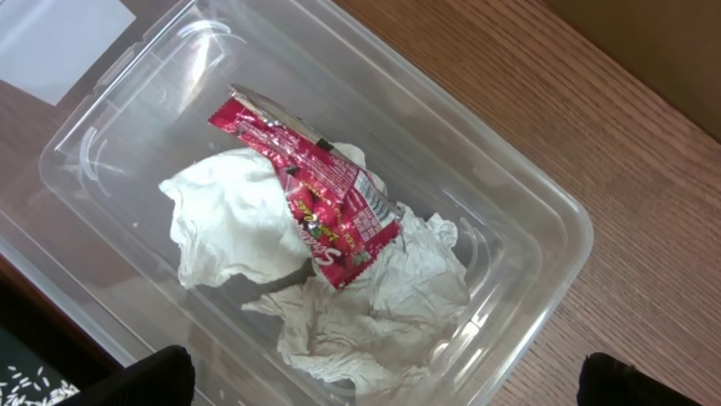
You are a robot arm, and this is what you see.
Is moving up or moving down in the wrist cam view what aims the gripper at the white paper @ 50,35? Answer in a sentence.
Going by the hand-eye camera, the hand must shift toward the white paper @ 50,35 up.

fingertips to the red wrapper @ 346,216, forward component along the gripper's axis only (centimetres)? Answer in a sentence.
Measured along the approach axis, the fingertips are short of the red wrapper @ 346,216 by 15.3 cm.

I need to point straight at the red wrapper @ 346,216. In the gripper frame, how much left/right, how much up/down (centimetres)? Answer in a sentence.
The in-plane displacement from the gripper axis to the red wrapper @ 346,216 amounts to 2.5 cm to the left and 3.1 cm down.

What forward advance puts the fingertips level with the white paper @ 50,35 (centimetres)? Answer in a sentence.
The forward distance from the fingertips along the gripper's axis to the white paper @ 50,35 is 19.5 cm.

